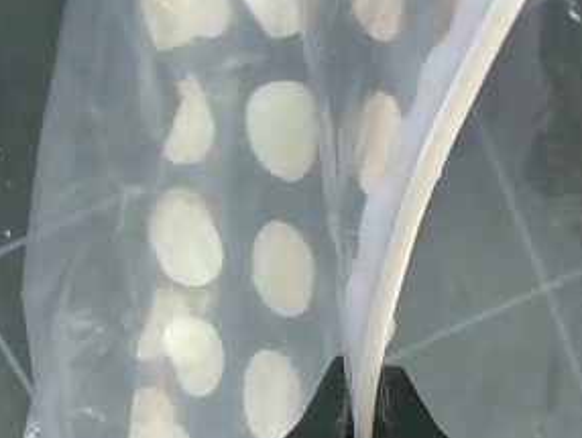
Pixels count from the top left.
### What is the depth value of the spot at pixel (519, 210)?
41.7cm

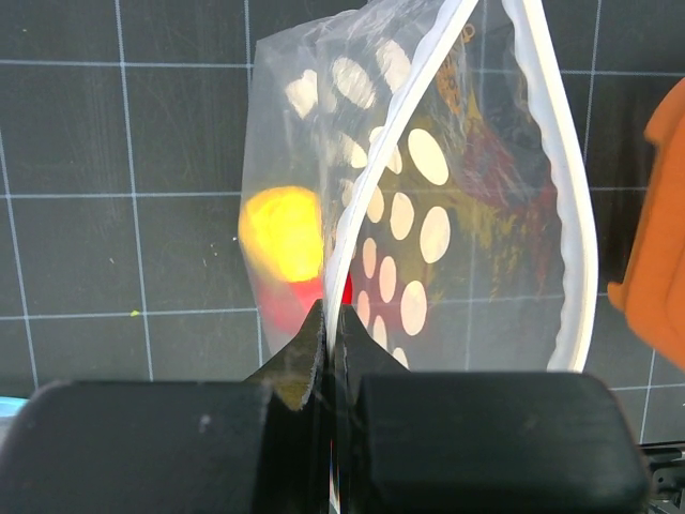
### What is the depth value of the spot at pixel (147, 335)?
39.0cm

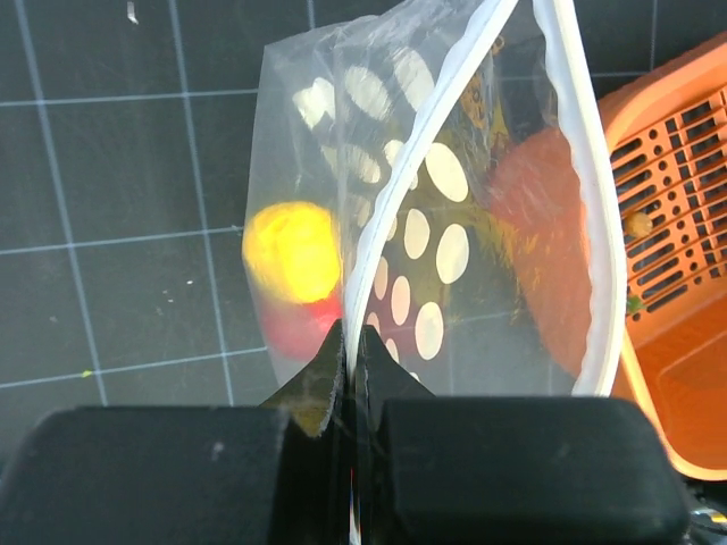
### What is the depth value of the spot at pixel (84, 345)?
36.7cm

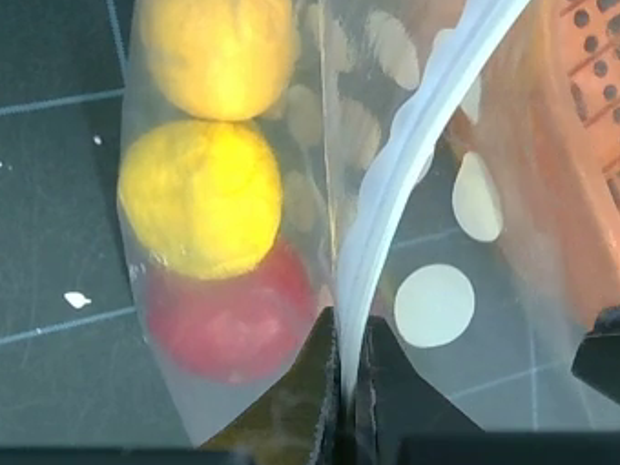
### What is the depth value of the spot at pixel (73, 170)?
35.2cm

